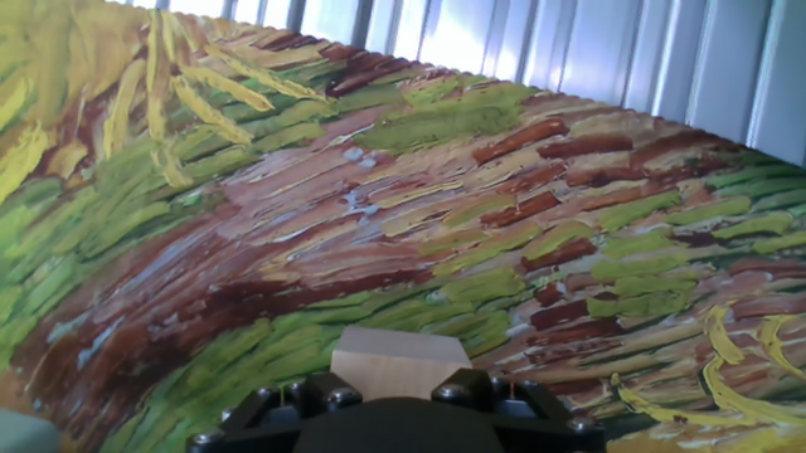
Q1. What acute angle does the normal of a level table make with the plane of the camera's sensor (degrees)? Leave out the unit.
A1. 89

